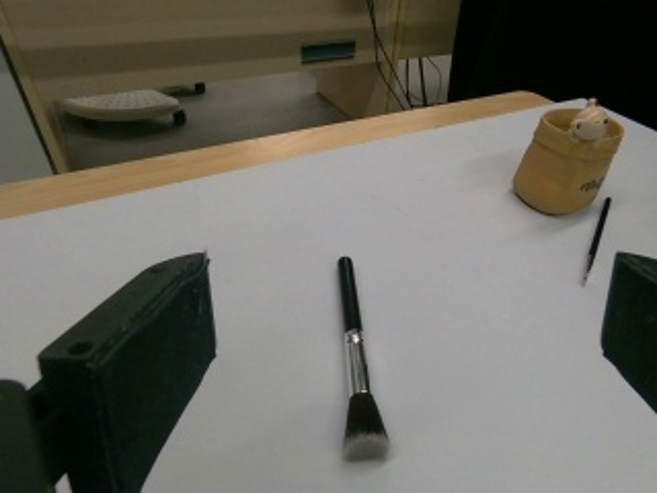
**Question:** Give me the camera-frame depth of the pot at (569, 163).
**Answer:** roughly 15.2 in

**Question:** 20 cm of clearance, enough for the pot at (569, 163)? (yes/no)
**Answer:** yes

